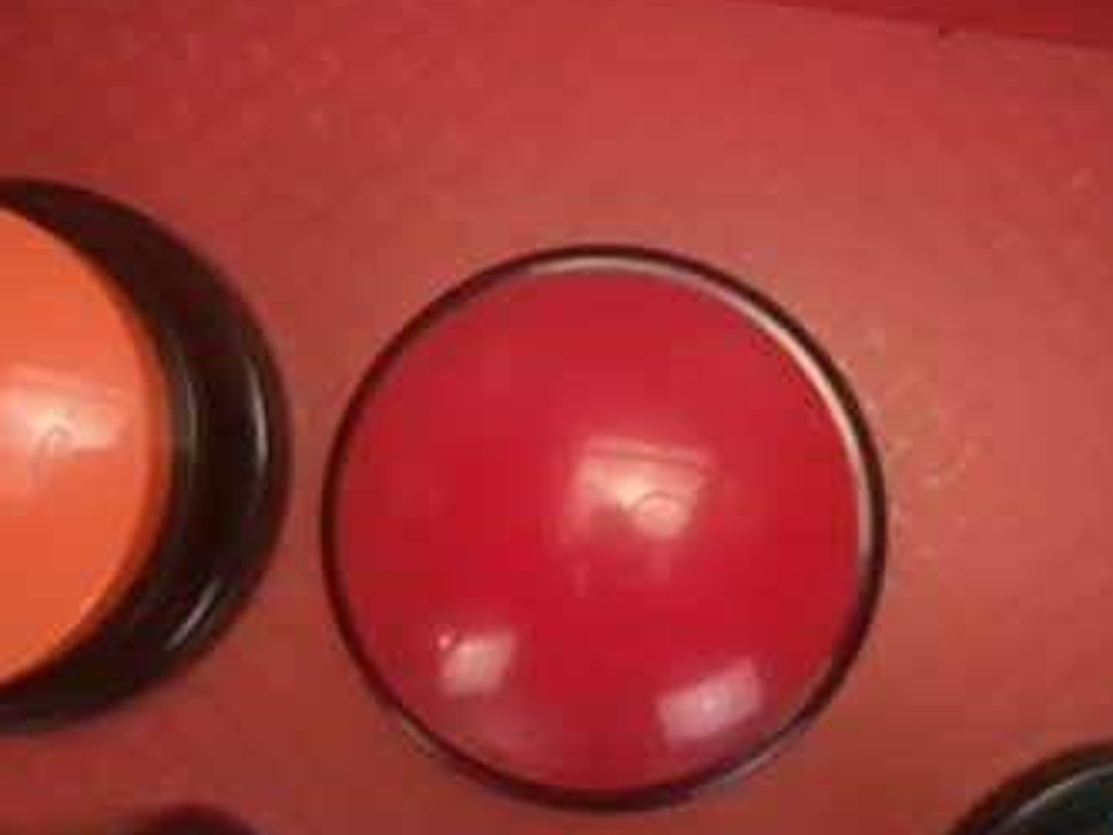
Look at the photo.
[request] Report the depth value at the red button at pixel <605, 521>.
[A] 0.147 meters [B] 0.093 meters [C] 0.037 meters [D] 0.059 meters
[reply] A
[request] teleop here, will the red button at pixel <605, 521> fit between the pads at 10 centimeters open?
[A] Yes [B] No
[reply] A
